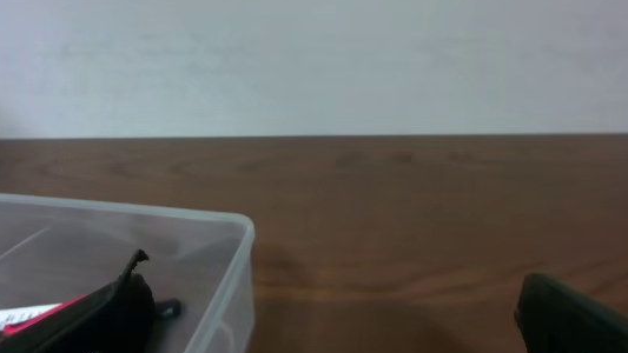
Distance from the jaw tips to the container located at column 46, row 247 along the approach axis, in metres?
About 0.206 m

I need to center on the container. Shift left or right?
Left

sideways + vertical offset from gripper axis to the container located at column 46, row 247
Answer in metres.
Left: 0.259 m, down: 0.138 m

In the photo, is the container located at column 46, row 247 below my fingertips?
No

